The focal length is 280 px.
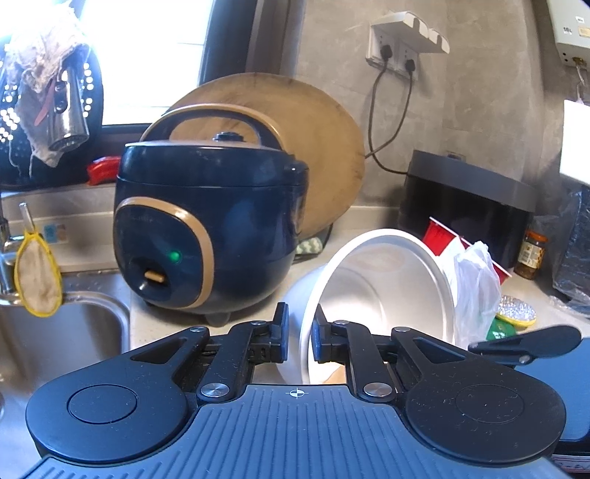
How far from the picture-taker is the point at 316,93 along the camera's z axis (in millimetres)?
471

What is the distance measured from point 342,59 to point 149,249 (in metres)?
0.581

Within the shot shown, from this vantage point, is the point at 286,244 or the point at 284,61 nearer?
the point at 286,244

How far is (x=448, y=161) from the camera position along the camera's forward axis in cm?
48.2

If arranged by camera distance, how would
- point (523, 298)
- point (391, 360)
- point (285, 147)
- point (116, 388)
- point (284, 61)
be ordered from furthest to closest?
point (284, 61), point (523, 298), point (285, 147), point (391, 360), point (116, 388)

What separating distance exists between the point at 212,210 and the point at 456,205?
1.554 feet

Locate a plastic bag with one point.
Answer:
[476,284]

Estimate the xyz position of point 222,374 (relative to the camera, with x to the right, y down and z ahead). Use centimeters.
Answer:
(-2.0, 3.6, 6.7)

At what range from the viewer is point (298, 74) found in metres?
0.503

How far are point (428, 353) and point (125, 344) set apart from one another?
0.992 feet

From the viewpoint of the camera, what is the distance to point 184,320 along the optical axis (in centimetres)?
27.9

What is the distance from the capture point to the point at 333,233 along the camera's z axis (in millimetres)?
641

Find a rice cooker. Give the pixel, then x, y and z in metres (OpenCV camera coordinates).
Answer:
(207,228), at (-0.073, -0.011, 0.213)

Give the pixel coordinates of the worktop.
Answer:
[369,225]

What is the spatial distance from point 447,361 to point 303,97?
0.499 meters

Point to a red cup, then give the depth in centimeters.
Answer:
(439, 236), 39.2 centimeters

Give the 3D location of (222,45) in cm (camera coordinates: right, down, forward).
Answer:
(-16.8, -44.1, 48.6)

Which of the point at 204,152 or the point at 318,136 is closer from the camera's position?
the point at 204,152

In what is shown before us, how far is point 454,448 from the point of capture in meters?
0.036

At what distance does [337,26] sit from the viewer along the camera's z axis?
490 millimetres

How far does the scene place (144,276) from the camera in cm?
22.8

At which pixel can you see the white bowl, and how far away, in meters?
[387,280], 0.194 meters
